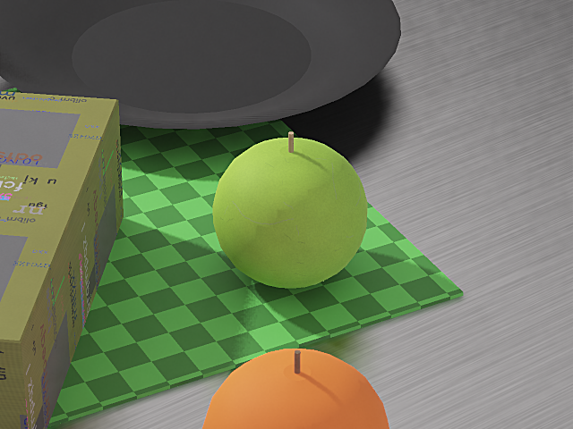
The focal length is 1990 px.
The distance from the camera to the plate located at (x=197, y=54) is 116.1 cm.
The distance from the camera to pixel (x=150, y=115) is 109.3 cm.
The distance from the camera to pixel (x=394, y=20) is 115.7 cm.
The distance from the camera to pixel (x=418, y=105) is 112.5 cm.
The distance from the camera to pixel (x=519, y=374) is 91.7 cm.
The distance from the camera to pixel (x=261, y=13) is 120.6 cm.
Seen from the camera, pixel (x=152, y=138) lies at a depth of 108.9 cm.
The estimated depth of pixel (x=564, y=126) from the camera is 110.7 cm.
